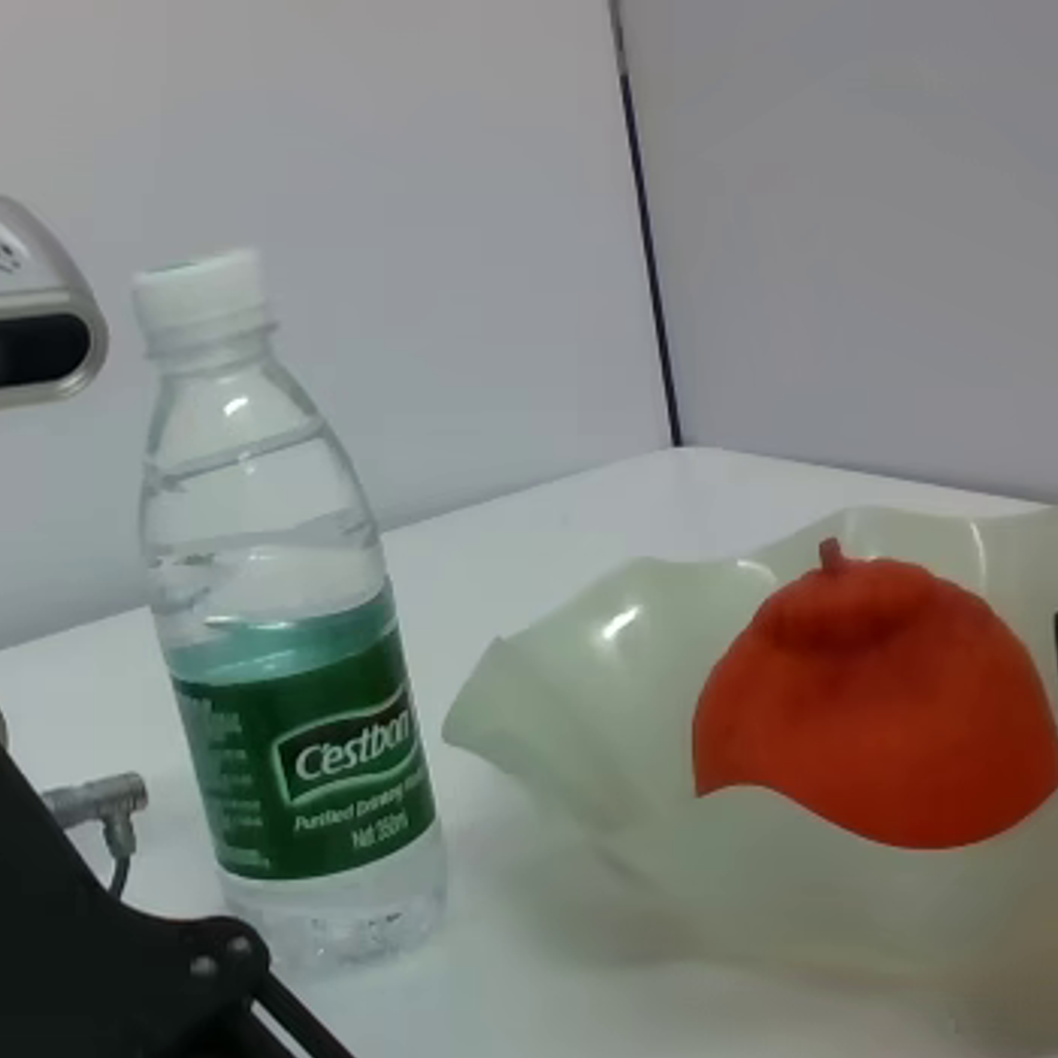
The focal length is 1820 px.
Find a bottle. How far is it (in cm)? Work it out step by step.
Location: (258, 527)
Edges: (198, 262), (350, 962)
Span in the image = √((350 − 198)² + (962 − 262)²) = 716 px
Real span ≈ 17.5 cm
Distance from the camera = focal length × real span / span in the image = 1820 × 17.5 / 716 = 44.5 cm
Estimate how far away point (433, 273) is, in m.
0.880
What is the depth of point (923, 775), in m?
0.427
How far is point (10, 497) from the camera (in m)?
0.856
